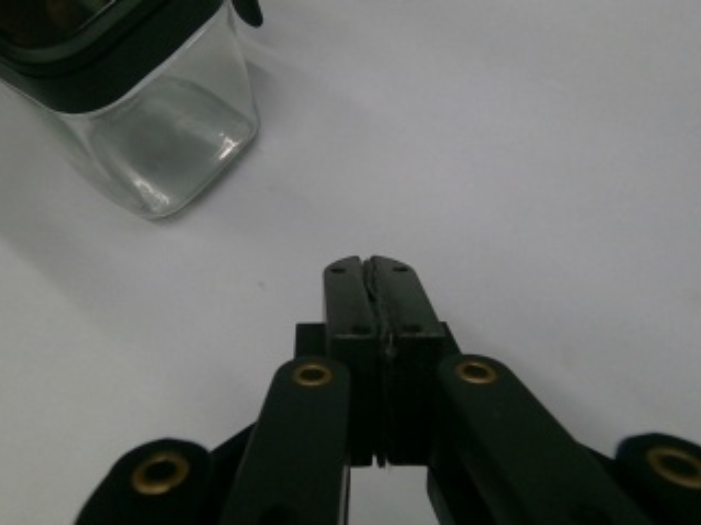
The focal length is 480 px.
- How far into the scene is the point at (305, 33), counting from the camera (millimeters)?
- approximately 243 millimetres
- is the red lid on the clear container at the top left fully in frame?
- the lid is actually black, not red, and it's cut off by the edge of the frame.
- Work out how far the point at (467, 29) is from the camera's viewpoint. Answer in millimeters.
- approximately 241 millimetres
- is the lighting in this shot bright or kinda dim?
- kinda dim
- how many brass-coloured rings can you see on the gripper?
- there are four brass-coloured rings.
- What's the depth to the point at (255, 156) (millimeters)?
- approximately 211 millimetres
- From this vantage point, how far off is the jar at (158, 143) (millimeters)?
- approximately 168 millimetres
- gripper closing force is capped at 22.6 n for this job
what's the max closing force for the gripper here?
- 22.6 n
